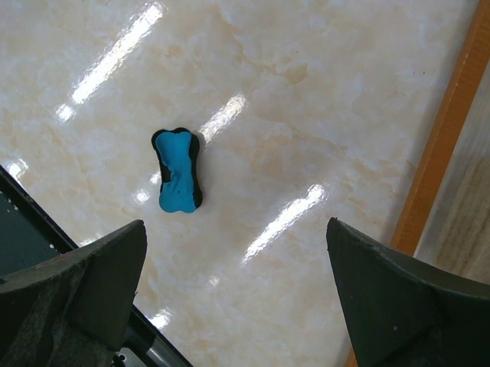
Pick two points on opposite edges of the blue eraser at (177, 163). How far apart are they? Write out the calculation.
True size ≈ 7.3 cm
Edges: (174, 130), (182, 210)
Apparent size = √((182 - 174)² + (210 - 130)²) = 80 px
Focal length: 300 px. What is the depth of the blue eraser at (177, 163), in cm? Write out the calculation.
Distance from the camera = focal length · true size / apparent size = 300 · 7.3 / 80 = 27.4 cm
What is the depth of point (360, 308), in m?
0.107
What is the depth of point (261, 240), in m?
0.293
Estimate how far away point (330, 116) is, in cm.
26.8
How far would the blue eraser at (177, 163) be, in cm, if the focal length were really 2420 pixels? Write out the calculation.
Distance from the camera = focal length · true size / apparent size = 2420 · 7.3 / 80 = 220.8 cm
